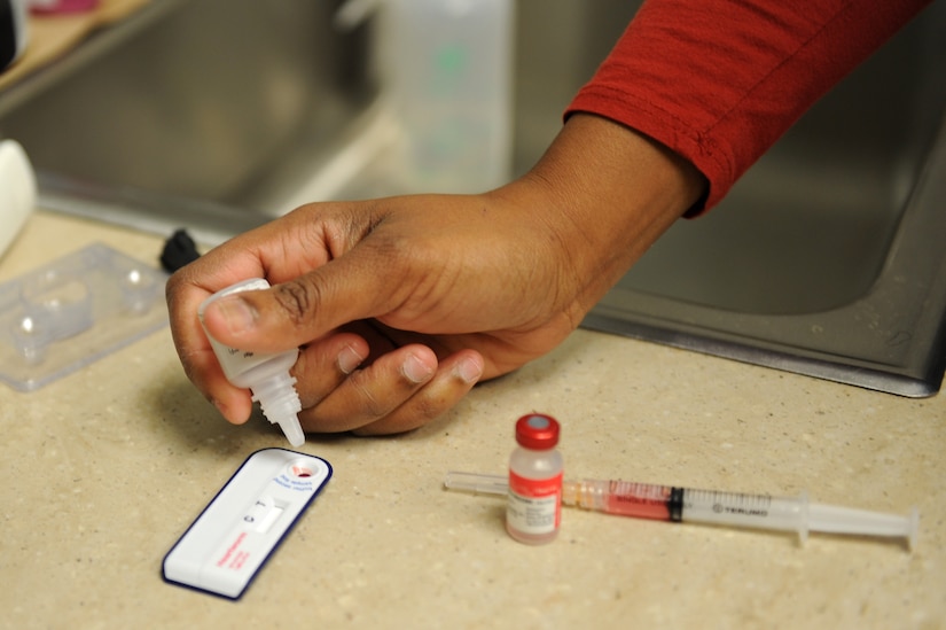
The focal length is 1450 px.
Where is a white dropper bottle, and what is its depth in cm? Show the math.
Pixel: (262, 372)
Opposite edges: (218, 292), (301, 445)
Size in the image = √((301 - 218)² + (445 - 292)²) = 174 px
True size ≈ 5.2 cm
Depth = focal length × true size / size in the image = 1450 × 5.2 / 174 = 43.3 cm
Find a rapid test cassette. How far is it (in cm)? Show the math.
Pixel: (245, 522)
Opposite edges: (184, 585), (311, 456)
Size in the image = √((311 - 184)² + (585 - 456)²) = 181 px
True size ≈ 5.2 cm
Depth = focal length × true size / size in the image = 1450 × 5.2 / 181 = 41.7 cm
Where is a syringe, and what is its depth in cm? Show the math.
Pixel: (712, 508)
Opposite edges: (447, 481), (915, 529)
Size in the image = √((915 - 447)² + (529 - 481)²) = 470 px
True size ≈ 13.5 cm
Depth = focal length × true size / size in the image = 1450 × 13.5 / 470 = 41.6 cm
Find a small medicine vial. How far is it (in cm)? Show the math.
Pixel: (534, 481)
Opposite edges: (532, 544), (538, 413)
Size in the image = √((538 - 532)² + (544 - 413)²) = 131 px
True size ≈ 3.6 cm
Depth = focal length × true size / size in the image = 1450 × 3.6 / 131 = 39.8 cm
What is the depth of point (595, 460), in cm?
43.8
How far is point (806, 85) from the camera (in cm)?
49.2
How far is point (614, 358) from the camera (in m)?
0.487
